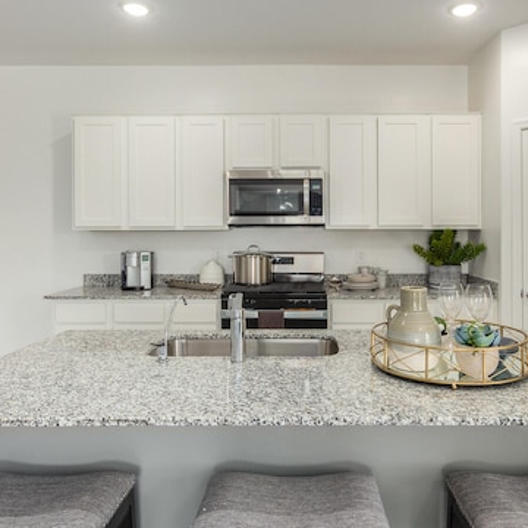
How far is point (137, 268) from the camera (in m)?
3.672
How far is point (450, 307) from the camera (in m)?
1.403
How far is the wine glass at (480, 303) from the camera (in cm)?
136.0
